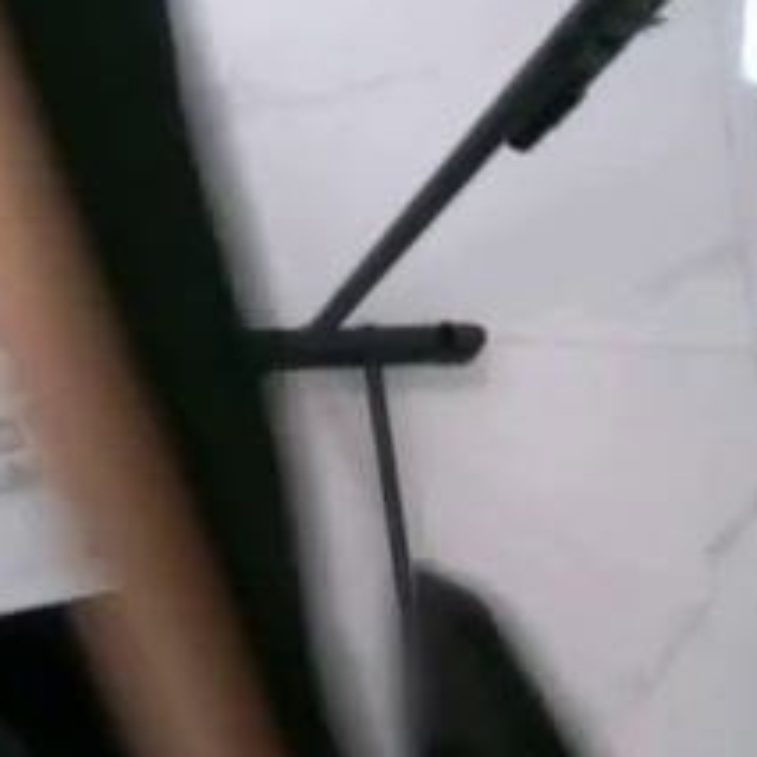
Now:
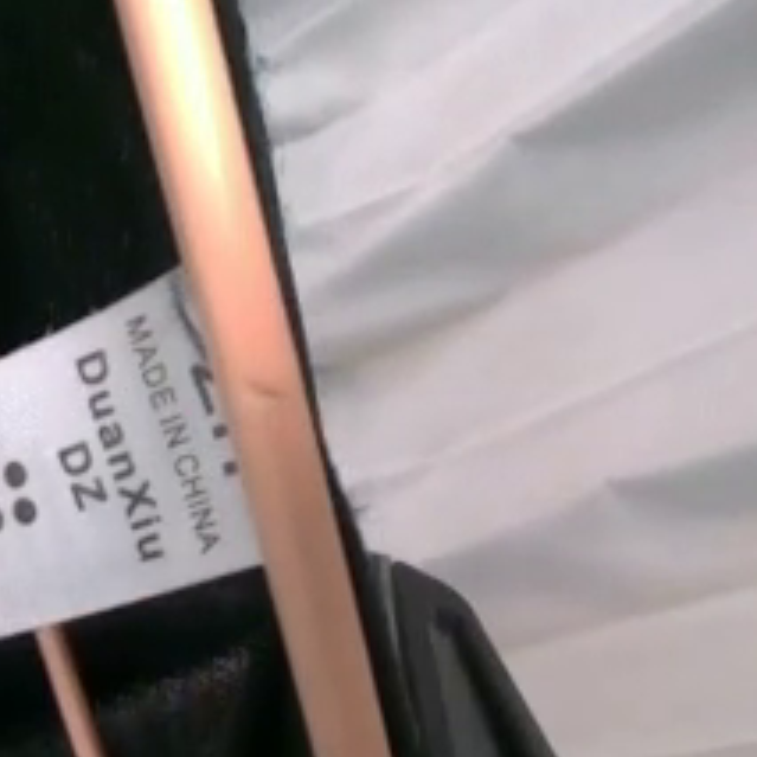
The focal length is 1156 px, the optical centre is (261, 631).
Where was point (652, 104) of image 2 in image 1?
out of view
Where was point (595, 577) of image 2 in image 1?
out of view
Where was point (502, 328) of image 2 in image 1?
out of view
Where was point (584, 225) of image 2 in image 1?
out of view
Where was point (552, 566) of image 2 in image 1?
out of view
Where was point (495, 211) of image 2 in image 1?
out of view
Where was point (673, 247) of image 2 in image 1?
out of view
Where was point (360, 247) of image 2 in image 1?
out of view
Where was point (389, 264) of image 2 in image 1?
out of view
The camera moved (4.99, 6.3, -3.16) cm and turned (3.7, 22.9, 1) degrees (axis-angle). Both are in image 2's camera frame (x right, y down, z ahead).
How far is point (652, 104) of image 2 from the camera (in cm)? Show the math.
Same point in image 1: out of view, so can't triangulate
Depth ≈ 115.8 cm
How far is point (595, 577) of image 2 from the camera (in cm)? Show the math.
Same point in image 1: out of view, so can't triangulate
Depth ≈ 126.4 cm
